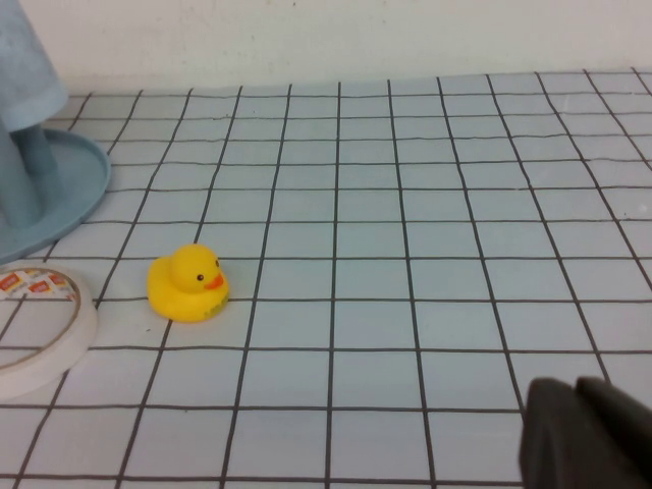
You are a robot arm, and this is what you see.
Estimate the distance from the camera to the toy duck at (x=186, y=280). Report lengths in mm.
Approximately 299 mm.

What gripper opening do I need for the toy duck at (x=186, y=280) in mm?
Maybe 39 mm.

